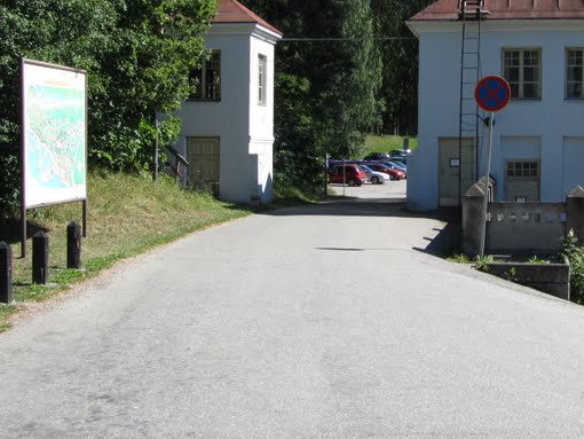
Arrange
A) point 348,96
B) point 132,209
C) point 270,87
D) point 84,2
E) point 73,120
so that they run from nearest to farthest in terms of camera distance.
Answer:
point 73,120
point 84,2
point 132,209
point 270,87
point 348,96

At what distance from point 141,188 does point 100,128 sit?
12.6ft

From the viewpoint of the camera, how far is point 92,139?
21.0 metres

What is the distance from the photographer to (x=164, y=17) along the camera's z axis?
81.8ft

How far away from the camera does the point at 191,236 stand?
20318 mm

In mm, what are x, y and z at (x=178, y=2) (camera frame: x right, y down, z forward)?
(-2958, -5634, 25594)

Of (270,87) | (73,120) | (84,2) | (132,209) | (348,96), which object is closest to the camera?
(73,120)

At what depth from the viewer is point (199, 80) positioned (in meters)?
34.0

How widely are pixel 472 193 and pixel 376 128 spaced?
58746mm

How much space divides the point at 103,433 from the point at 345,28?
4257 cm

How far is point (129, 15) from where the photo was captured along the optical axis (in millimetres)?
23102

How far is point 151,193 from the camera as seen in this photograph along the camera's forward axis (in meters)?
24.7

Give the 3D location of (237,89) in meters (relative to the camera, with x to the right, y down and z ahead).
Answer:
(-1.85, -4.42, 33.60)

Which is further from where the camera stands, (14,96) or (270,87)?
(270,87)

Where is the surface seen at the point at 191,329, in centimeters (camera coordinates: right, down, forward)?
(-101, 111, 1018)

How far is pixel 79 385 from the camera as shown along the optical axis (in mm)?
7911

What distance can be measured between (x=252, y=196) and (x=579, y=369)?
25534 mm

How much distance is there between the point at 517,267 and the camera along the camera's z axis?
563 inches

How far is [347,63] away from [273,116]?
8952 mm

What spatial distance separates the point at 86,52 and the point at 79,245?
511 centimetres

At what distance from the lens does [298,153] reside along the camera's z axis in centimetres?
4370

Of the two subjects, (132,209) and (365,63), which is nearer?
(132,209)

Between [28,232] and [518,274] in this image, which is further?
[28,232]
